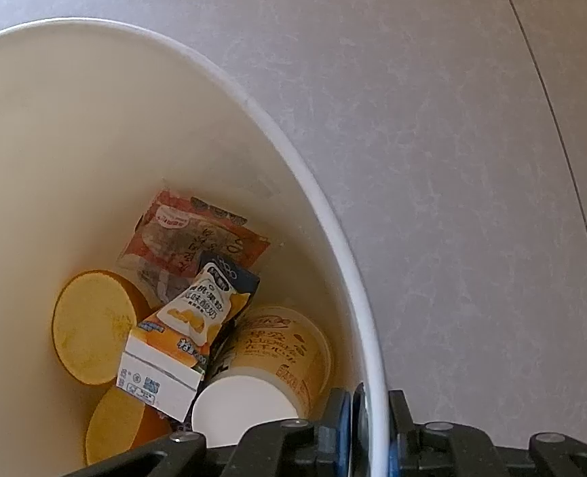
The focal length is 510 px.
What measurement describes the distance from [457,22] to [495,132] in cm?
10.2

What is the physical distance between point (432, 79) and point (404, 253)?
0.138 metres

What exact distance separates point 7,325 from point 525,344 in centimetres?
32.9

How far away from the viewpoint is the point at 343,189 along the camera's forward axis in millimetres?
359

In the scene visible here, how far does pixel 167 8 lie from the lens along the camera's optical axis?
413 millimetres

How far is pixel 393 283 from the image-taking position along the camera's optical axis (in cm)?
34.3

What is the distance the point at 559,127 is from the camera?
0.348m

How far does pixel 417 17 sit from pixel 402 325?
0.810ft

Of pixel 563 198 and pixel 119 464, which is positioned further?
pixel 563 198

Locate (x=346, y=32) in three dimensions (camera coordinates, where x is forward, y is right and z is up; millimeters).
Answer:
(380, 37, 166)

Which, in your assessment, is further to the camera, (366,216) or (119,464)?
(366,216)

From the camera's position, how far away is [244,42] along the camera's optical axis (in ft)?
1.289

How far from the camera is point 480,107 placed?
357 millimetres

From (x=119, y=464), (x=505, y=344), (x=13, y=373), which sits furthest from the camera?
(x=505, y=344)

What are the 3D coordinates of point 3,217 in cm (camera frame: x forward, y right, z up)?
(21.0, -13.8, 1.4)

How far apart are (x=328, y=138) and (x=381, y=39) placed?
95 millimetres

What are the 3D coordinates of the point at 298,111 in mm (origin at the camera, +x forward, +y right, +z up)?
(374, 2, 96)

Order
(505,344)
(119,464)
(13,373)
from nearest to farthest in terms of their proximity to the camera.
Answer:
(119,464), (13,373), (505,344)

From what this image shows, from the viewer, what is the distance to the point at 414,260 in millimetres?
343

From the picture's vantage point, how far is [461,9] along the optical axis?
0.373 meters

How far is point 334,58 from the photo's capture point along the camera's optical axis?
377mm

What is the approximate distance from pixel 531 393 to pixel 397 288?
0.126 metres
